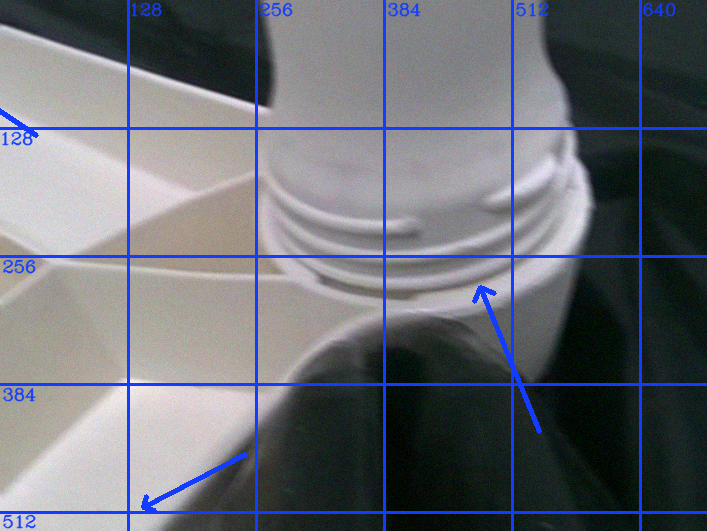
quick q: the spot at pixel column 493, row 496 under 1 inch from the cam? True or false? false
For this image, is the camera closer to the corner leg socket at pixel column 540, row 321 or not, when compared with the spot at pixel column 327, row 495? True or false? false
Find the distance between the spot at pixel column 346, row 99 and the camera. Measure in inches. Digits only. 4
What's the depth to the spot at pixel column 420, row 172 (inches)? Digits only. 4
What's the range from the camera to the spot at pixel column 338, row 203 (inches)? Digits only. 4
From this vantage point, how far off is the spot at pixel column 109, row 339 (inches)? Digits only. 5
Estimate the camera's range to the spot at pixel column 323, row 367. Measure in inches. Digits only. 3
